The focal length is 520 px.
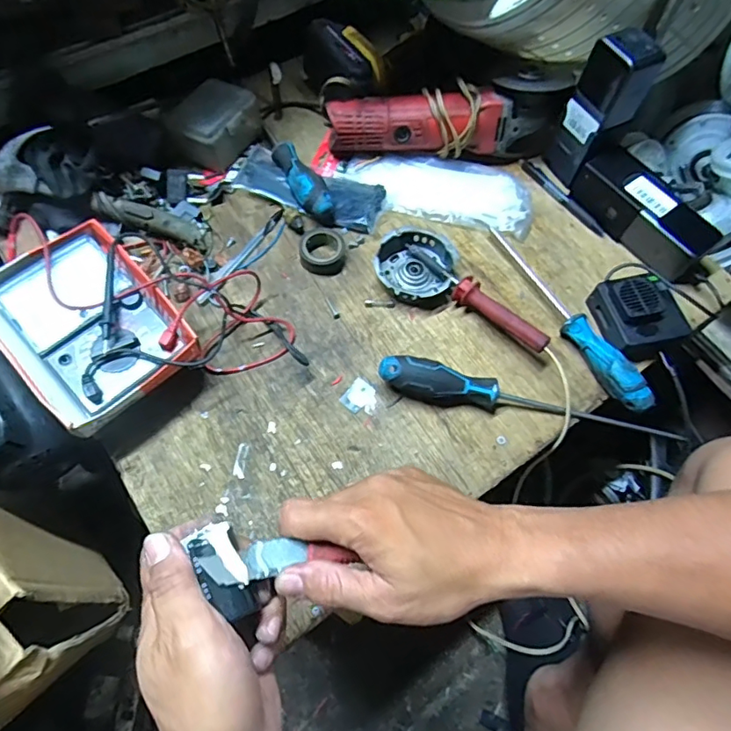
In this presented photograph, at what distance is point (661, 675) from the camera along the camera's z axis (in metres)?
0.39

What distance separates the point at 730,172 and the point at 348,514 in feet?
2.31

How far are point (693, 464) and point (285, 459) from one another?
350 mm

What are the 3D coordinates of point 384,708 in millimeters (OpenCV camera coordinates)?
(25, 447, 679)

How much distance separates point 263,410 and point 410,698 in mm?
463

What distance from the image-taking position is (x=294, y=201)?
601mm

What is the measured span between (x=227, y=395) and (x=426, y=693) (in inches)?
19.43

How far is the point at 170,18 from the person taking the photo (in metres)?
0.59

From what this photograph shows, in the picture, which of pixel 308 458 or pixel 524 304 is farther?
pixel 524 304

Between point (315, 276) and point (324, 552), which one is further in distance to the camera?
point (315, 276)

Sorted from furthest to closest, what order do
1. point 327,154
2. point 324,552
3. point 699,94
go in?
point 699,94 > point 327,154 > point 324,552

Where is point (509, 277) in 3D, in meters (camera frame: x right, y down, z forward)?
(0.158, -0.097, 0.575)

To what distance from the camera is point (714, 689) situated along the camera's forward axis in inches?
14.12

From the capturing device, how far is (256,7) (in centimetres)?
64.3

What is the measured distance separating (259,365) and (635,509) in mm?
353

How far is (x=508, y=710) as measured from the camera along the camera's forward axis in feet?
2.22

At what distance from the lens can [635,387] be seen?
0.49m

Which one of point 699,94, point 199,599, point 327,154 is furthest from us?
point 699,94

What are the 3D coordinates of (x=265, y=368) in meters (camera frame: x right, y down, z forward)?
(-0.100, 0.003, 0.523)

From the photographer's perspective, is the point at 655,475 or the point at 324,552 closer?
the point at 324,552

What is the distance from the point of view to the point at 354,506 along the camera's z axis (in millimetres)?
301

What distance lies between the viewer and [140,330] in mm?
465

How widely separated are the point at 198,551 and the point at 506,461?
0.30 m
